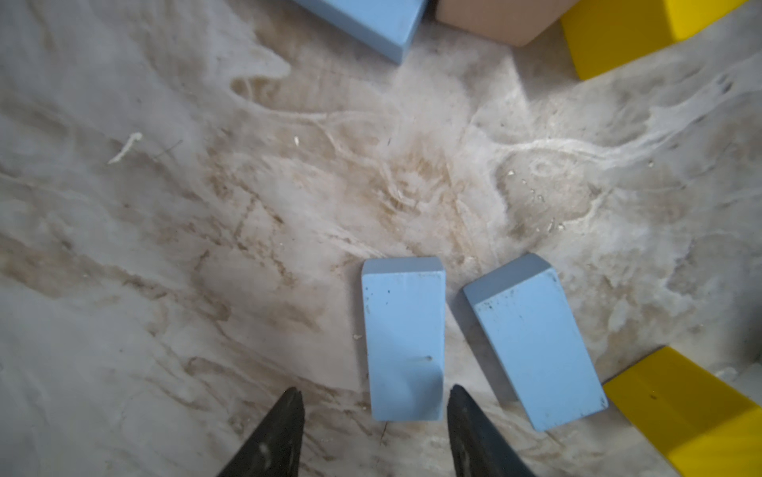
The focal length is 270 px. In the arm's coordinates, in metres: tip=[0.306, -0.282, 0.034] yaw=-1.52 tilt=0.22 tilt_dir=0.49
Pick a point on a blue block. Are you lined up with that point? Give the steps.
Blue block: pixel (403, 339)
Where the gripper would land: (379, 378)
Offset right in the picture ≈ 0.009 m
Offset up in the picture ≈ 0.018 m
Picture right, in the arm's axes = (cos(yaw), sin(yaw)) = (cos(-1.52), sin(-1.52)) = (0.051, -0.999)
Picture up, in the arm's axes = (-sin(yaw), cos(yaw)) = (0.999, 0.051)
Move = offset right · picture right + offset up · picture up = 0.009 · (0.051, -0.999) + 0.018 · (0.999, 0.051) = (0.018, -0.008) m
Target = tip + move = (0.306, -0.282) + (0.018, -0.008) = (0.324, -0.290) m
Distance to move = √(0.018² + (-0.008)²) = 0.01970 m
Lined up (within 0.02 m)? 0.01970 < 0.02, so yes
